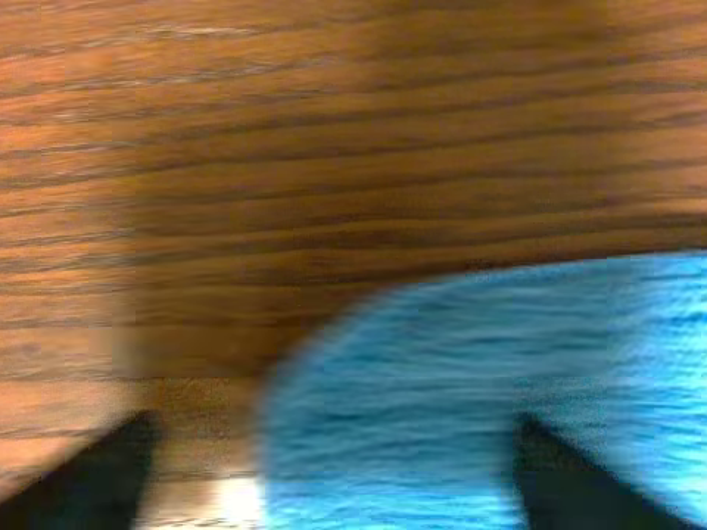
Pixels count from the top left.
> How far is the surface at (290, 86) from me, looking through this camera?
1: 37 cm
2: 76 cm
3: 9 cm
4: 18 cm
3
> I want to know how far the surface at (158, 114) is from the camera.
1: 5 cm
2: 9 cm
2
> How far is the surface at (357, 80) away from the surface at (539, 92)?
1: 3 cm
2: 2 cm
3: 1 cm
1
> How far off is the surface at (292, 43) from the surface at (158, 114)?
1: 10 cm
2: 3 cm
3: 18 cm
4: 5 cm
2
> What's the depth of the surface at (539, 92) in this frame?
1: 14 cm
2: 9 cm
2
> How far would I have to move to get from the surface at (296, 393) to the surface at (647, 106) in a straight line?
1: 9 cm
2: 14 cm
1
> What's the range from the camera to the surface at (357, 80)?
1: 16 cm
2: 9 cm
2
